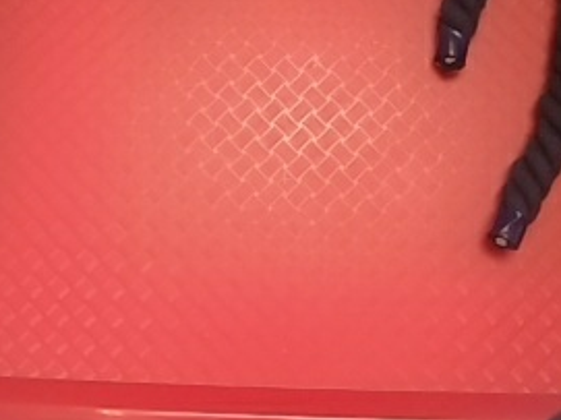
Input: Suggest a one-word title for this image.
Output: Texture
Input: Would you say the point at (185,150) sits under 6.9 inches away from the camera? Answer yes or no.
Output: no
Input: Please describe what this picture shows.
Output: A red surface with a woven-looking texture and a patch of glare is seen close up, with two dark, twisted, rope-like pieces reaching in from the right.
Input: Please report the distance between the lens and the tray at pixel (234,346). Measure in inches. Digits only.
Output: 11.1
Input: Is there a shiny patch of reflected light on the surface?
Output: Yes, there is.
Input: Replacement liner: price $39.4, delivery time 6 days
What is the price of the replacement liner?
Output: The replacement liner costs $39.4.
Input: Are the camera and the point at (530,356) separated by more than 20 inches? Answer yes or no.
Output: no
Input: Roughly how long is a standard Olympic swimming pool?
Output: 50 metres
